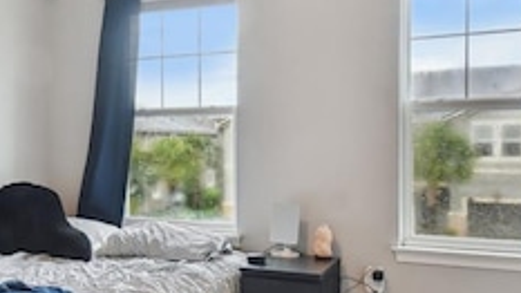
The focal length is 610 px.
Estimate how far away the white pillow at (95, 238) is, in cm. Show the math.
Opposite edges: (70, 216), (97, 255)
Physical span ≈ 28.8 cm
Span in pixels = sqrt((97 - 70)^2 + (255 - 216)^2) = 47 px
Depth = focal length * physical span / span in pixels = 610 * 28.8 / 47 = 373.8 cm
